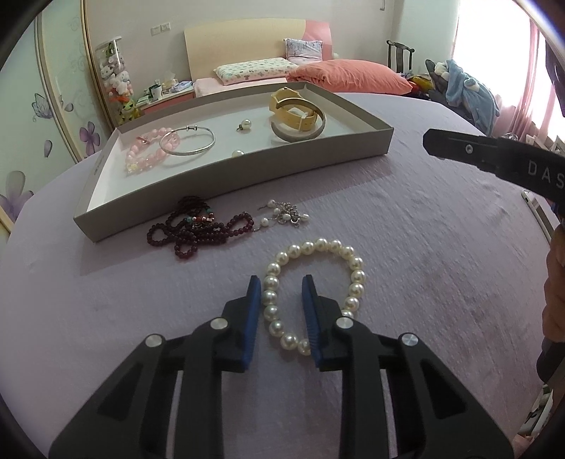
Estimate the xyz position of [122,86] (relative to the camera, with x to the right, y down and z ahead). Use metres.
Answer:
(-1.318, -1.193, 1.112)

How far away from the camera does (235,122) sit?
26.5 cm

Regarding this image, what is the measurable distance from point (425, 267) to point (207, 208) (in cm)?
17.3

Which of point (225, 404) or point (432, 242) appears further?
point (432, 242)

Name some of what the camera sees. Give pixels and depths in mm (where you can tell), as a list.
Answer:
- pearl bracelet (356, 289)
- yellow watch (291, 108)
- wide silver cuff (300, 129): 236 mm
- thin silver bangle (187, 145)
- dark red bead necklace (198, 226)
- tray (230, 180): 167 mm

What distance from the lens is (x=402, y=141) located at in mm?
248

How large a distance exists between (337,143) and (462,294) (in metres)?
0.17

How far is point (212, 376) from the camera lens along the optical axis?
49mm

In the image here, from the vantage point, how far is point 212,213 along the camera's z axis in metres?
0.16

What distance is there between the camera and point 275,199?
0.17 m

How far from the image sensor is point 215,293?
0.413 ft

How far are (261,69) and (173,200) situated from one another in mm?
1729

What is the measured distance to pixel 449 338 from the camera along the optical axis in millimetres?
100

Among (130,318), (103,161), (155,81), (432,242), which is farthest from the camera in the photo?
(155,81)

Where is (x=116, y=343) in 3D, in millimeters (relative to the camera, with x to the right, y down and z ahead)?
(-110, 75, 98)

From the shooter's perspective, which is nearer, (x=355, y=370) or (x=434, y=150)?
(x=355, y=370)

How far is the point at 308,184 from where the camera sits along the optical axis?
0.608 feet

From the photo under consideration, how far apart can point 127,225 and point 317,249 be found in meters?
0.16
